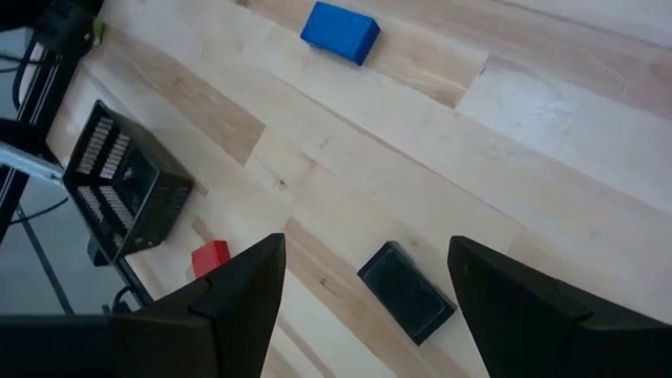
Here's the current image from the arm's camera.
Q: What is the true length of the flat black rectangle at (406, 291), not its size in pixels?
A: 0.061m.
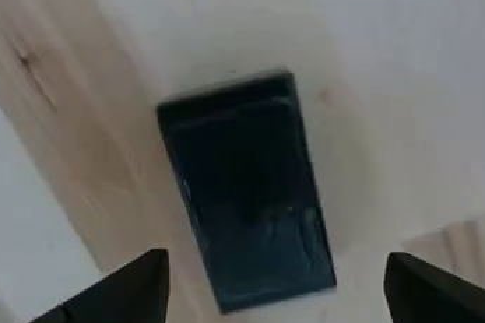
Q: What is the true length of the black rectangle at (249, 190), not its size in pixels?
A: 0.060m.
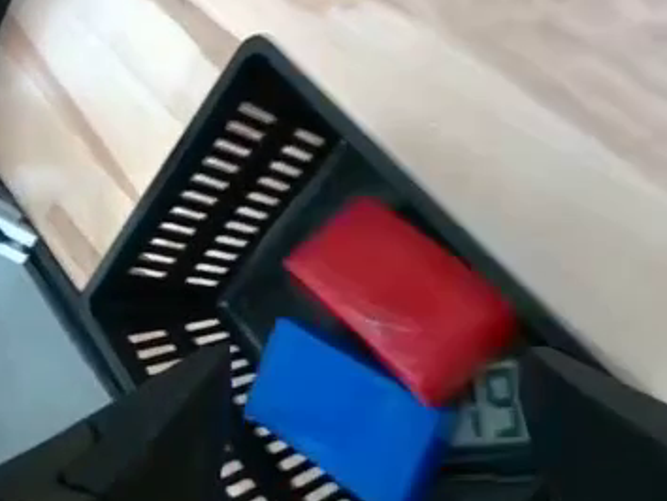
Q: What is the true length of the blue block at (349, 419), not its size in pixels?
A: 0.062m.
